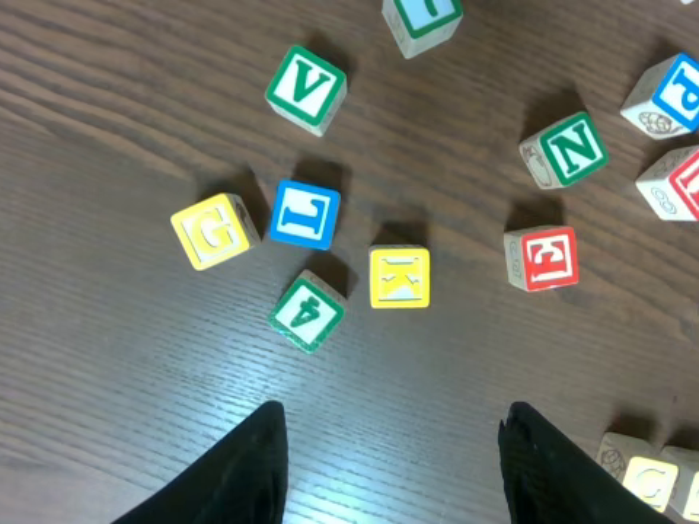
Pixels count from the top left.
object width the yellow block at (398, 262) = 3.0cm
the blue-faced cube at (307, 203) span across = 3.1cm
distance between the yellow cube at (214, 227) and the blue-faced cube at (307, 203) = 4.7cm
